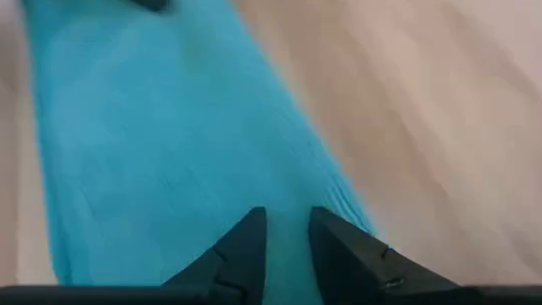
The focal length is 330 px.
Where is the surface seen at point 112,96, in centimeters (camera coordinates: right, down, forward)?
(-7.2, -2.6, 14.5)

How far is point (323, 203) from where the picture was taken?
11.8 cm

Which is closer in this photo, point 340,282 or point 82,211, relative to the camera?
point 340,282

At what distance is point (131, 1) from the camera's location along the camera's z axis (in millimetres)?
169

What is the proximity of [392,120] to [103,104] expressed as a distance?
125mm

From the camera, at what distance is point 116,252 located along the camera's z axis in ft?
0.387

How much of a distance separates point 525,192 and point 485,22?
7.9 centimetres

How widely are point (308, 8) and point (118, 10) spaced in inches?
3.82

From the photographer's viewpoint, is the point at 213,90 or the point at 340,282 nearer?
the point at 340,282

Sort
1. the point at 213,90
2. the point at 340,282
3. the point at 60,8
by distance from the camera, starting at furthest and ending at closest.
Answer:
the point at 60,8 > the point at 213,90 > the point at 340,282

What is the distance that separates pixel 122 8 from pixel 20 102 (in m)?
0.069

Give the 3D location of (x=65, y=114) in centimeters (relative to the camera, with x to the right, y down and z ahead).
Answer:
(-9.3, -1.7, 14.4)

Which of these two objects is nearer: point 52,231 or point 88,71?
point 52,231

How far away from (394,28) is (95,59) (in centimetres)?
14.2

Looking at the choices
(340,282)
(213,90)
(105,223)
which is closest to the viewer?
(340,282)

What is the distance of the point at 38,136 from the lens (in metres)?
0.142

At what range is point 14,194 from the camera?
0.134 m

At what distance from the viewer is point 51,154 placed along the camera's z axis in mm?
136

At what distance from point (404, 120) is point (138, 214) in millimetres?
112

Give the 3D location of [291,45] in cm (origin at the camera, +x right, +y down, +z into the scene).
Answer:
(0.9, -4.9, 15.3)

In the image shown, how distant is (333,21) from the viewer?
15.7 centimetres

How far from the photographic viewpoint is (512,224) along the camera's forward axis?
4.48 inches

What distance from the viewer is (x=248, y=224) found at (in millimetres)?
88
